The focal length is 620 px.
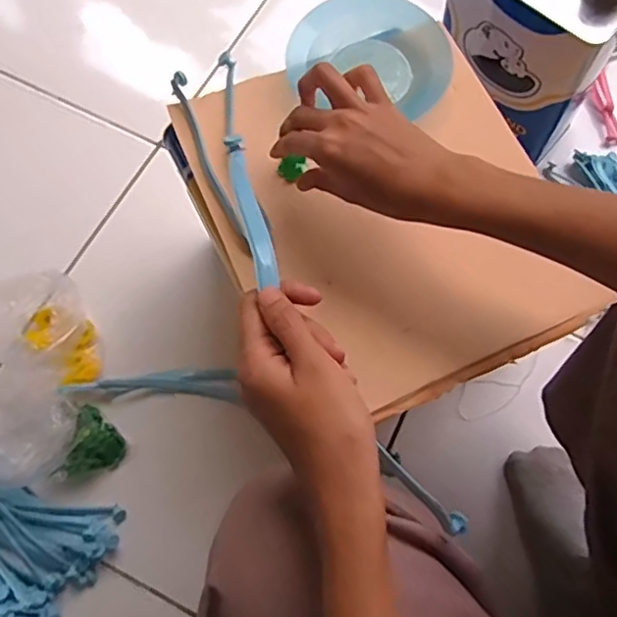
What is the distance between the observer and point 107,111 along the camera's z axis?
3.198 ft

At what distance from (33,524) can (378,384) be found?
1.252 ft

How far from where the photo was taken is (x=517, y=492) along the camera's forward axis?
2.001ft

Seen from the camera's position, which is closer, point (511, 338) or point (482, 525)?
point (511, 338)

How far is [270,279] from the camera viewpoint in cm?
34.2

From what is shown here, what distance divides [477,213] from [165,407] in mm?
421

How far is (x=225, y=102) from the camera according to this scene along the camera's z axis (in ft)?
1.586

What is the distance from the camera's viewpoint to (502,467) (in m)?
0.632

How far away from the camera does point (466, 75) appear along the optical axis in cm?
46.7

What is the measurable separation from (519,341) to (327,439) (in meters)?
0.176

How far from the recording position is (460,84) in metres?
0.469

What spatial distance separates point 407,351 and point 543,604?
30.2 cm

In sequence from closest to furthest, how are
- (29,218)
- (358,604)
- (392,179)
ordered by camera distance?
1. (358,604)
2. (392,179)
3. (29,218)

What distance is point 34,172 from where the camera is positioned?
77.3 cm

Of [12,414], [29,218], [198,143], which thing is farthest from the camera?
[29,218]

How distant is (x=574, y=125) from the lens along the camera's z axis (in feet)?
2.386

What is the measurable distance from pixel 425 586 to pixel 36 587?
16.01 inches

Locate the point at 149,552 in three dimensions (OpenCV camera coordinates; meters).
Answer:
(-0.145, 0.223, 0.649)

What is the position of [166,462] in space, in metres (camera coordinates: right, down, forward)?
(-0.136, 0.146, 0.663)

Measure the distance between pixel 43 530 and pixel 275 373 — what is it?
16.13 inches

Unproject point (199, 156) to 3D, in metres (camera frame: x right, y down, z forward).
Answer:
(-0.082, -0.117, 0.473)

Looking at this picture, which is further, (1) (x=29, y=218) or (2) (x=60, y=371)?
(1) (x=29, y=218)

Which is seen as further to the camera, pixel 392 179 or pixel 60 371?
pixel 60 371
